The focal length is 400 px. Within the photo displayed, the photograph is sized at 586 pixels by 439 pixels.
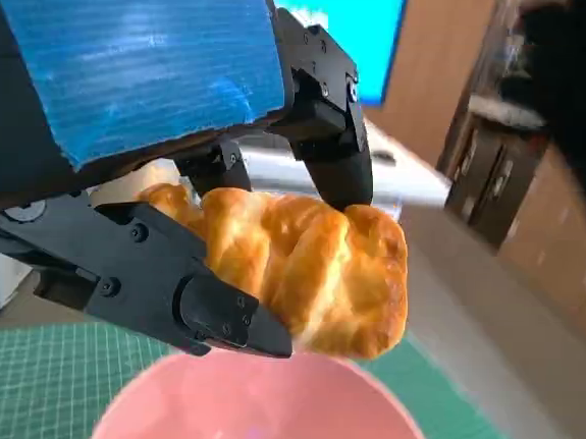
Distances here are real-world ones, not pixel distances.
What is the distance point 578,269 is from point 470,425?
2.16 meters

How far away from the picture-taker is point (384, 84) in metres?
1.11

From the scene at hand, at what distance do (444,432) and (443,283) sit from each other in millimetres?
1986

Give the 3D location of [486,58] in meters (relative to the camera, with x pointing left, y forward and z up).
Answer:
(-1.471, 3.026, 1.223)

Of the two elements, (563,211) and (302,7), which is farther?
(563,211)

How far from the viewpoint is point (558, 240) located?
2.22 metres

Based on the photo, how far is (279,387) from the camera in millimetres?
317

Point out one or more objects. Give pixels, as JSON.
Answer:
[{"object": "twisted bread", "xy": [306, 270]}]

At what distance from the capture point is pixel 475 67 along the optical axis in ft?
10.31

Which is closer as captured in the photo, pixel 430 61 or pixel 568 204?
pixel 568 204

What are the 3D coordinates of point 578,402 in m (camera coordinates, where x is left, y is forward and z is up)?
(-1.138, 1.560, -0.732)

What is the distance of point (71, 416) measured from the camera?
1.048ft

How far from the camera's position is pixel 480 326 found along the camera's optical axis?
190.7cm

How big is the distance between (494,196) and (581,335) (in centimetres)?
104.5

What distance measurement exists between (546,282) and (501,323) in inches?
20.52

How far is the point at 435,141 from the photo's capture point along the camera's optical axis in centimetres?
338.2

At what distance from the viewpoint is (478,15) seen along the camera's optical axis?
301.1 cm

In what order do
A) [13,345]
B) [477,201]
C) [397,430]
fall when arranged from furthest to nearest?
[477,201] > [13,345] > [397,430]
